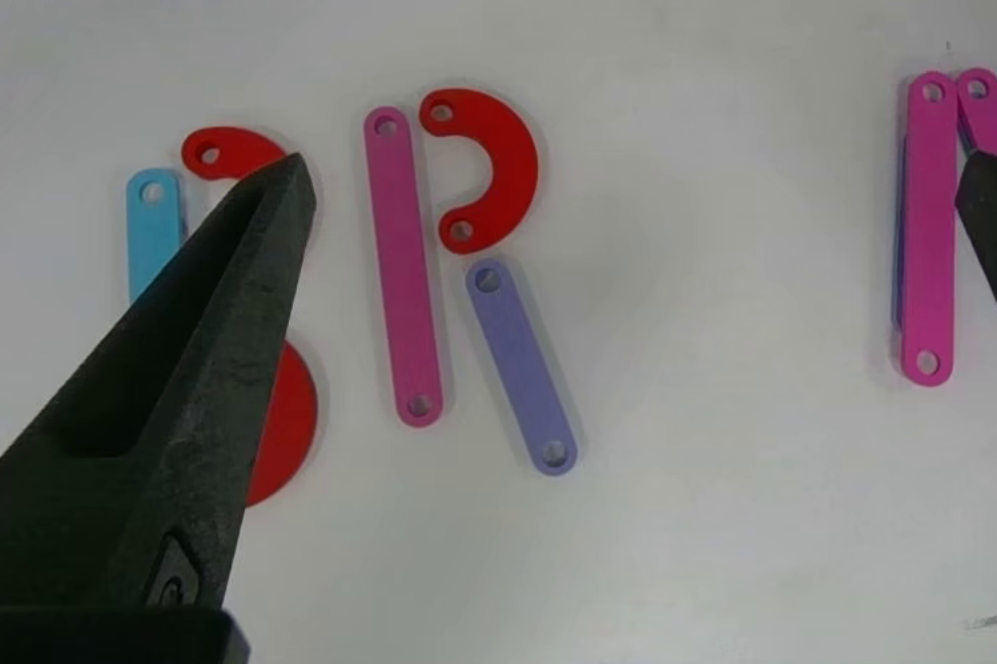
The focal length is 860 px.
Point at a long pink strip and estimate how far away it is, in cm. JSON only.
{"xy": [932, 97], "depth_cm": 36.2}
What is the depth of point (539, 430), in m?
0.329
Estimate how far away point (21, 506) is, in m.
0.070
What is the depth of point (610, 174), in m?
0.357
